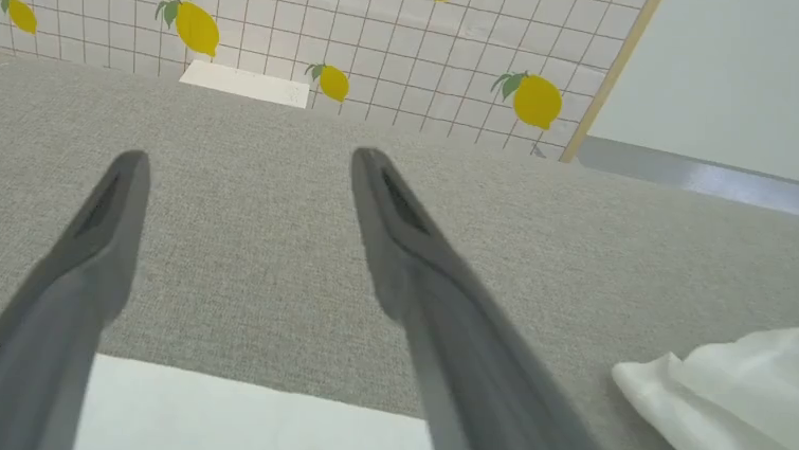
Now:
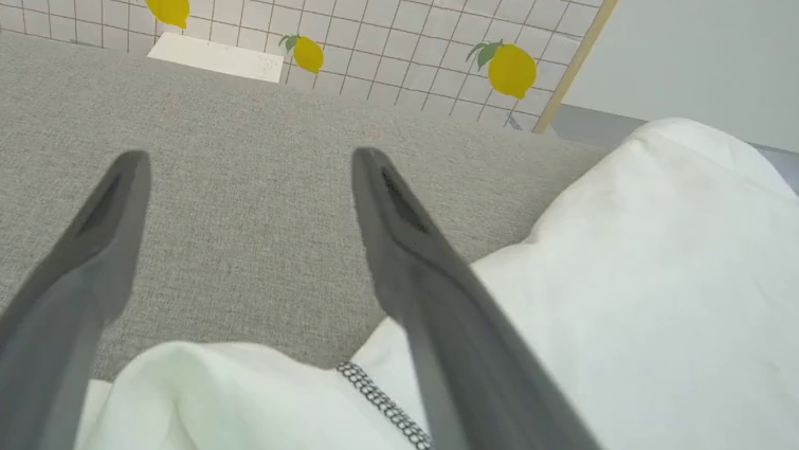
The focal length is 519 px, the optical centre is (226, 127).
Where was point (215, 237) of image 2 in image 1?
[260, 251]
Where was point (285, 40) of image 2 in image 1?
[311, 69]
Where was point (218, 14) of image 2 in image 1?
[246, 43]
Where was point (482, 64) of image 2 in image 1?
[506, 94]
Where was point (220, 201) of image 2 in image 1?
[264, 218]
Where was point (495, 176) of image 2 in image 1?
[525, 201]
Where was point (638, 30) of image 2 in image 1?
[664, 62]
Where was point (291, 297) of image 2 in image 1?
[333, 307]
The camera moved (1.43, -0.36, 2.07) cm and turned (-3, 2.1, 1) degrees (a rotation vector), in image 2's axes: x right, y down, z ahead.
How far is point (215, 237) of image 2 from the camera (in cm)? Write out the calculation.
Same point in image 1: (260, 251)
Lens distortion: small
With the camera's turn undone = (260, 251) rotated by (3, -2.1, -1) degrees = (243, 222)
Parallax in x = 243 - 215 = 28 px
Pixels from centre = 243 - 226 = 17 px
Depth = (focal length * move right - pixels from centre * move ahead) / parallax = (519 * 1.43 - 17 * 2.07) / 28 = (742.17 - 35.19) / 28 = 706.98 / 28 = 25.2 cm
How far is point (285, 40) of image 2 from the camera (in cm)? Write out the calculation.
Same point in image 1: (311, 69)
Lens distortion: small
With the camera's turn undone = (311, 69) rotated by (3, -2.1, -1) degrees = (291, 40)
Parallax in x = 291 - 285 = 6 px, too small to triangulate
Depth by eye: about 91.1 cm
